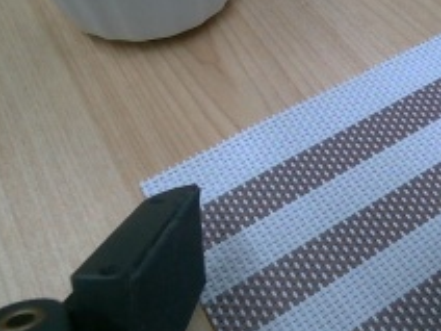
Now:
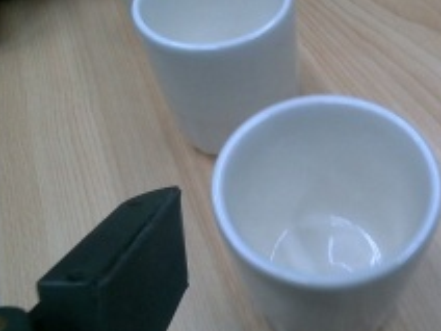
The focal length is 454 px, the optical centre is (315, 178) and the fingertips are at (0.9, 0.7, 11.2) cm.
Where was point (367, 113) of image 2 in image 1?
out of view
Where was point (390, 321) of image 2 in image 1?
[226, 15]
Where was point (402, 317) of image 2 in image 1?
[243, 15]
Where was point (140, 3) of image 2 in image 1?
out of view
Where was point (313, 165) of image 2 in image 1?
out of view
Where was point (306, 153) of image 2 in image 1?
out of view
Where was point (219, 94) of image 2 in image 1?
out of view
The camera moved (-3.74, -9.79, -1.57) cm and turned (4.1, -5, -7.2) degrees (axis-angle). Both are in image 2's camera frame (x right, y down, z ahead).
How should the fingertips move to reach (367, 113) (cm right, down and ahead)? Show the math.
Match in image 1: out of view, so can't triangulate
Estimated depth: about 14.9 cm
Right of the camera = (x - centre x) * depth / focal length = (367 - 315) * 14.9 / 454 = 1.7 cm
Down from the camera = (y - centre y) * depth / focal length = (113 - 178) * 14.9 / 454 = -2.1 cm
Offset = (right, down, depth) - fingertips = (1.7, -2.1, 14.9) - (0.9, 0.7, 11.2) = (0.8, -2.8, 3.7) cm
If I closed now, would that point be between the fingertips? no
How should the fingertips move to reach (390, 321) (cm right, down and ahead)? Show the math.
Match in image 1: (226, 15)
Lens distortion: small
With the camera's turn undone = (226, 15) rotated by (-4.1, 5, 7.2) degrees = (286, 45)
Parallax in y = 45 - 321 = -276 px
Pixels from centre = 45 - 178 = -133 px
Depth = (focal length * move down - pixels from centre * move ahead) / parallax = (454 * (-9.79) - (-133) * (-1.57)) / (-276) = (-4444.66 - 208.81) / (-276) = -4653.47 / (-276) = 16.9 cm
Right of the camera = (x - centre x) * depth / focal length = (390 - 315) * 16.9 / 454 = 2.8 cm
Down from the camera = (y - centre y) * depth / focal length = (321 - 178) * 16.9 / 454 = 5.3 cm
Offset = (right, down, depth) - fingertips = (2.8, 5.3, 16.9) - (0.9, 0.7, 11.2) = (1.9, 4.6, 5.7) cm
If I closed now, would that point be between the fingertips? no
